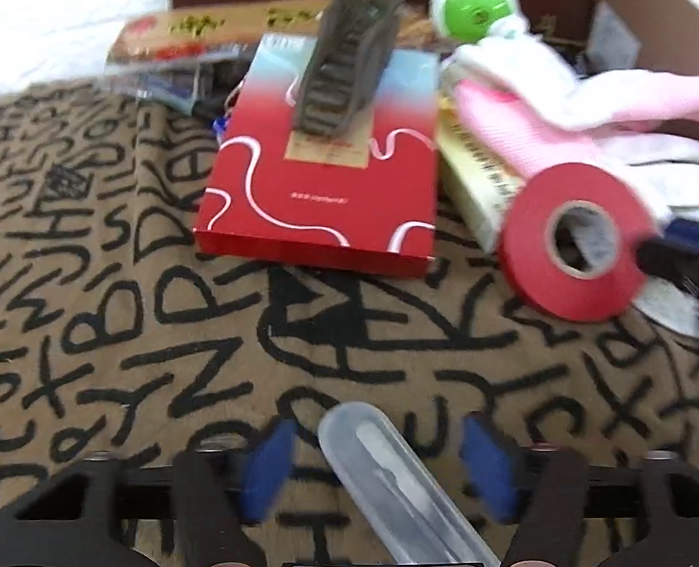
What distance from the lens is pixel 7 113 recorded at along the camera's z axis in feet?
1.209

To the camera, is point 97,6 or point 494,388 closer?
point 494,388

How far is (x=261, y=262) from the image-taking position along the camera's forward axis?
0.249 m

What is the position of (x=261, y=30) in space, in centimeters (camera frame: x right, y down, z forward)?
(-5.9, -16.4, 30.2)

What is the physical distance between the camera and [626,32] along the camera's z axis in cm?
32.7

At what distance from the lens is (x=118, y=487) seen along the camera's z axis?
0.282 feet

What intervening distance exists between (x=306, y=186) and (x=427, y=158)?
0.060 metres

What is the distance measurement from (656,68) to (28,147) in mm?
464

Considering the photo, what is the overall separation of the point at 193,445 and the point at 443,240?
0.507 ft

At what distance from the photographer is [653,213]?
0.726 feet

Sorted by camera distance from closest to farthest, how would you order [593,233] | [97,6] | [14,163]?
[593,233]
[14,163]
[97,6]

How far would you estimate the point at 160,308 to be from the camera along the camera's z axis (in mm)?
235

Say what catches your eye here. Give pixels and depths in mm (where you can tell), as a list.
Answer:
- clear plastic case [395, 489]
- red flat box [319, 178]: 228 mm
- yellowish carton [482, 178]: 255 mm
- red tape roll [568, 247]: 242 mm

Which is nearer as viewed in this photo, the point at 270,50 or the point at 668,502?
the point at 668,502

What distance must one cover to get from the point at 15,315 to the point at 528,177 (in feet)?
0.910

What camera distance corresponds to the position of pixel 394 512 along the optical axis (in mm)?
174

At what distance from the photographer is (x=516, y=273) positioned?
0.221m

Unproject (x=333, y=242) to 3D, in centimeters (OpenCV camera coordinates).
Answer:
(-0.7, -1.7, 21.5)
